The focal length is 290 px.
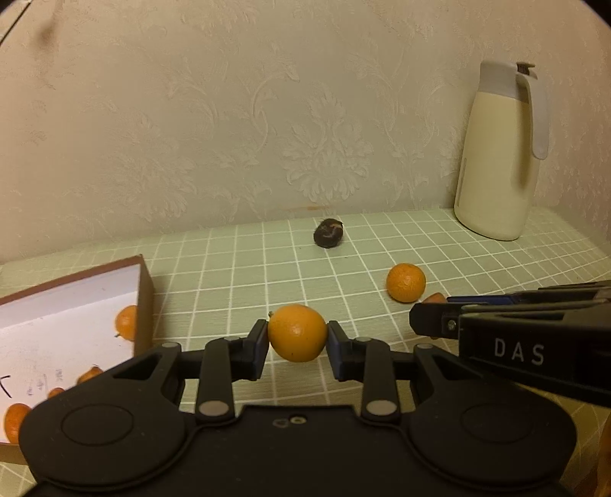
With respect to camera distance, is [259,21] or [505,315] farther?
[259,21]

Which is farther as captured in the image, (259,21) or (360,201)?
(360,201)

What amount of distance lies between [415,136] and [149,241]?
44.3 cm

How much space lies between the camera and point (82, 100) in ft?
0.92

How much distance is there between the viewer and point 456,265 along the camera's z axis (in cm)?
31.5

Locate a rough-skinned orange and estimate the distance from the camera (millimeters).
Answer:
[405, 282], 253 millimeters

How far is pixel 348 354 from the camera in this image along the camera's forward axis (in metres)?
0.11

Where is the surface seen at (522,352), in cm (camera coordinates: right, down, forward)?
(6.6, 2.7, 6.2)

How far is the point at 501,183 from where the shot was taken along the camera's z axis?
0.32 m

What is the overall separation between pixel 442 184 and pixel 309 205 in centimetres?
24.3

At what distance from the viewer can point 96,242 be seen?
39.9 centimetres

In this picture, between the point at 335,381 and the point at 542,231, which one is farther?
the point at 542,231

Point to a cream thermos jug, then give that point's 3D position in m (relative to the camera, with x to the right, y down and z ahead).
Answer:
(500, 152), at (0.274, -0.146, 0.298)

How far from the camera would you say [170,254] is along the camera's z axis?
1.158 feet

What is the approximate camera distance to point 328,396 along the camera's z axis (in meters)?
0.19

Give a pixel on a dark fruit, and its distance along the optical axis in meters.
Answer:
(328, 233), 0.348 meters

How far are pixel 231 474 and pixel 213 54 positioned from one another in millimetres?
419

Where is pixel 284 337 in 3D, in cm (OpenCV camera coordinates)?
(-0.8, 3.8, 13.6)

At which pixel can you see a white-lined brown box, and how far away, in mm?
(72, 306), 259 mm

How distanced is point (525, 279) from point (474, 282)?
0.293ft

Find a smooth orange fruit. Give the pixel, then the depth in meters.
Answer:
(297, 332), 0.136 meters

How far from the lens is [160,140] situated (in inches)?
13.68
